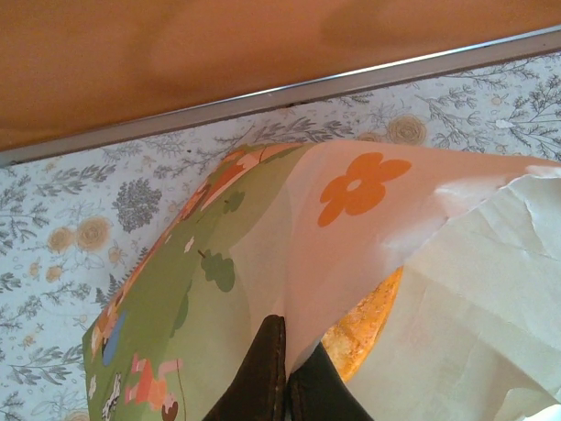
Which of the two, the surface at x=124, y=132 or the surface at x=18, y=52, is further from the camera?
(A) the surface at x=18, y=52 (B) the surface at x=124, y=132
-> (B) the surface at x=124, y=132
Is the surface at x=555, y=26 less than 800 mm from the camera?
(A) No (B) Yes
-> (B) Yes
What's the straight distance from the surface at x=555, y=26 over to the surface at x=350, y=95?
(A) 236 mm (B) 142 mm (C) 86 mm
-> (A) 236 mm
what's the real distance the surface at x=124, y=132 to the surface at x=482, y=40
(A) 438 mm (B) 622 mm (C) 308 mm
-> (A) 438 mm
